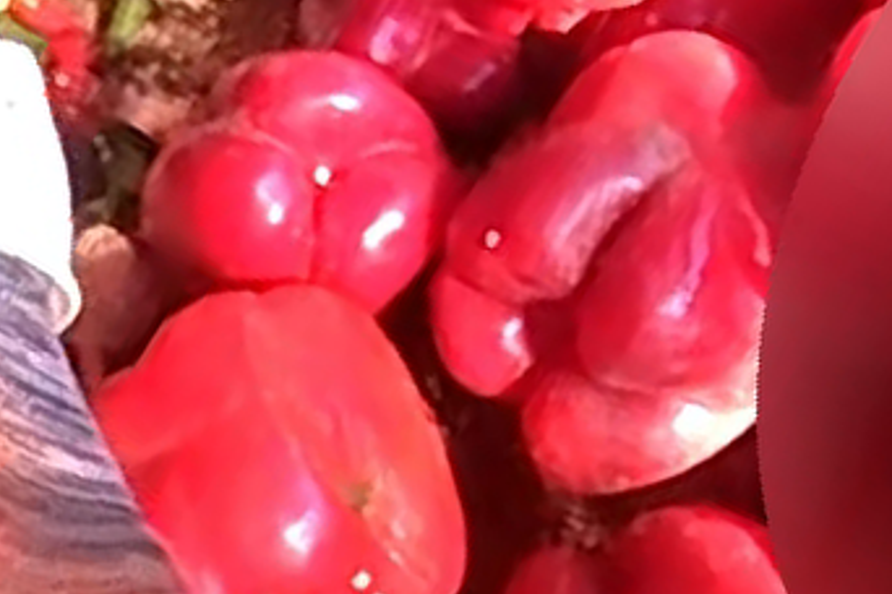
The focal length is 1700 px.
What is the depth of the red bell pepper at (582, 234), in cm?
45.4
